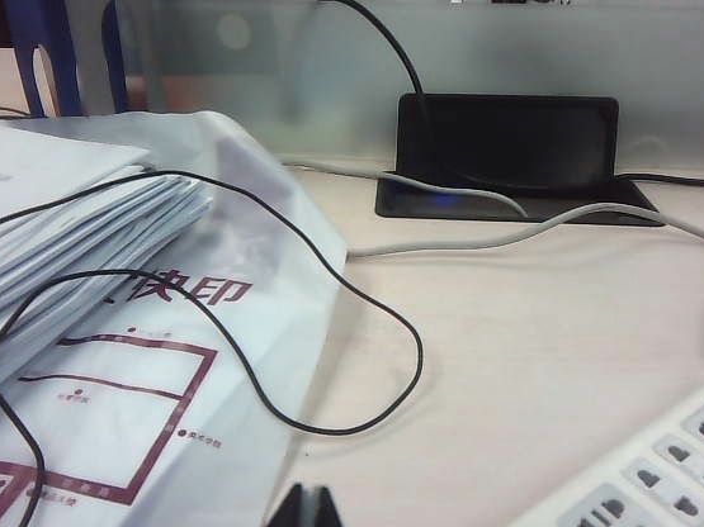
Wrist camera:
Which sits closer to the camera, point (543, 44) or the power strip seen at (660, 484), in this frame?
Going with the power strip seen at (660, 484).

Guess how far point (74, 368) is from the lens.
It's roughly 306 mm from the lens.

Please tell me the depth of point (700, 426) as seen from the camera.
The depth is 261 mm.

